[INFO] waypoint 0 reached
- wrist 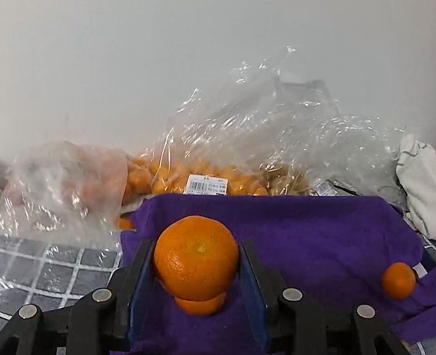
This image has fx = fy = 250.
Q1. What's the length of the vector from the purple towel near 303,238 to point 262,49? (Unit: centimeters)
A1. around 28.7cm

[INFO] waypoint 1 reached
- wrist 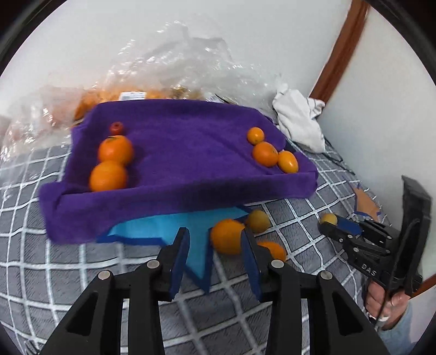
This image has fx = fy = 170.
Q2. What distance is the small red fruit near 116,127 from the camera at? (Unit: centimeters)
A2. around 20.4cm

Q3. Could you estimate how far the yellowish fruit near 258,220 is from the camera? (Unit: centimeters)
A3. around 17.1cm

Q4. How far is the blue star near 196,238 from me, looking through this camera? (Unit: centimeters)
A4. around 15.8cm

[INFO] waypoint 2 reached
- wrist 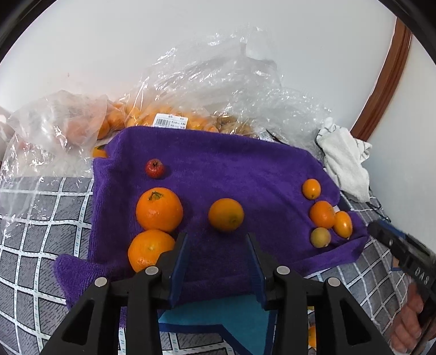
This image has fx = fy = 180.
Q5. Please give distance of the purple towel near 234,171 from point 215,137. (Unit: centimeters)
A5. around 6.0cm

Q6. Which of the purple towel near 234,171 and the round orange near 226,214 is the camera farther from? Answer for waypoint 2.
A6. the purple towel

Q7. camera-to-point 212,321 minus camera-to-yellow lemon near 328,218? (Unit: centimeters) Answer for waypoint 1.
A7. around -8.9cm

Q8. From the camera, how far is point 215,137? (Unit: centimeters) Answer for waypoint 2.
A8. around 25.9cm

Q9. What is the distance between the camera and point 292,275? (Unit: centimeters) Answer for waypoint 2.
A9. around 6.5cm

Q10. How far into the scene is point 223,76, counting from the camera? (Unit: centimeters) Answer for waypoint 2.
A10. around 30.9cm

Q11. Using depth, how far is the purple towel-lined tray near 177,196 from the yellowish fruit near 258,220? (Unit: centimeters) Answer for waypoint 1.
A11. around 8.7cm

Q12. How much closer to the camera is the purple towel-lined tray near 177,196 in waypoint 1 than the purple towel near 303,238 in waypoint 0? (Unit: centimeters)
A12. 14.9cm

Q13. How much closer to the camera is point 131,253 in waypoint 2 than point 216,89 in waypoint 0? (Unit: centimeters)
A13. 27.2cm

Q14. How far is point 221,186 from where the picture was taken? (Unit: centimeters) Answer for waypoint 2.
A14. around 22.3cm

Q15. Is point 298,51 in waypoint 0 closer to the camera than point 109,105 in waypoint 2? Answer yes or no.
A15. no

